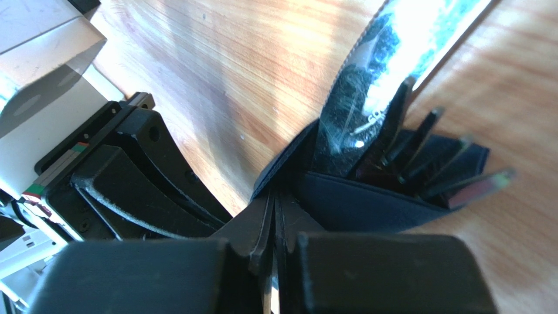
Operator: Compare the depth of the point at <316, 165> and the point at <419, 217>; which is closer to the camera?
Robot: point at <419, 217>
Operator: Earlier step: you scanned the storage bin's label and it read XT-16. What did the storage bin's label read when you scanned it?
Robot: XT-16
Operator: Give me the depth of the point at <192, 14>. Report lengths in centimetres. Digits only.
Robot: 14.0
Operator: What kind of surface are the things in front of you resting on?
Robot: A light brown wooden surface
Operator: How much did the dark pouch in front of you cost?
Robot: I can't tell its price from the photo.
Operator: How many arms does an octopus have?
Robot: An octopus has eight arms.
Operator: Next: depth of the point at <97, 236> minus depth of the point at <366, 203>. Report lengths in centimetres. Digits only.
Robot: 3.0
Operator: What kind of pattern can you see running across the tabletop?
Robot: Wood grain
